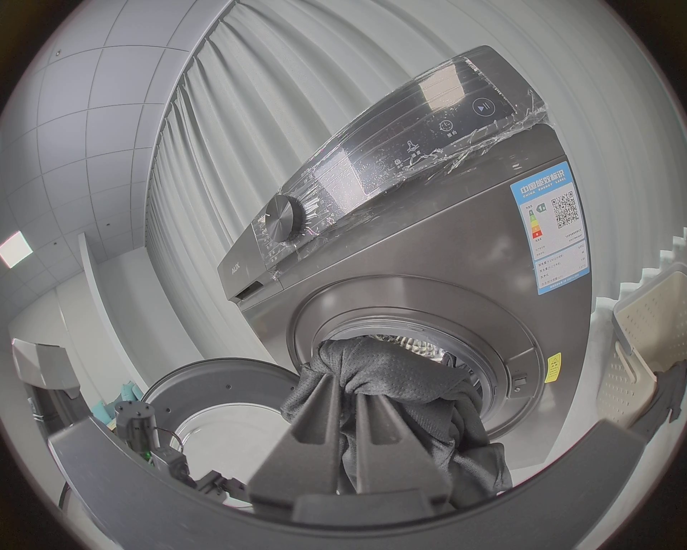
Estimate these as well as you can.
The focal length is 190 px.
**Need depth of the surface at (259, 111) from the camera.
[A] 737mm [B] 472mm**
[A] 737mm

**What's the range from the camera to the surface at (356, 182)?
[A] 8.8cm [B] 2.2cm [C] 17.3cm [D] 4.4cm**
[C] 17.3cm

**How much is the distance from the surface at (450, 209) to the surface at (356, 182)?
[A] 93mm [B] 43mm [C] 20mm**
[A] 93mm

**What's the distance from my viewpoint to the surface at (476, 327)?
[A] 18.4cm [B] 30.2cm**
[A] 18.4cm

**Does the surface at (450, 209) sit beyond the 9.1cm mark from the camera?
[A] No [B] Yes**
[B] Yes

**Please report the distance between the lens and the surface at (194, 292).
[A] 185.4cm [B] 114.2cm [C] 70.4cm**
[A] 185.4cm

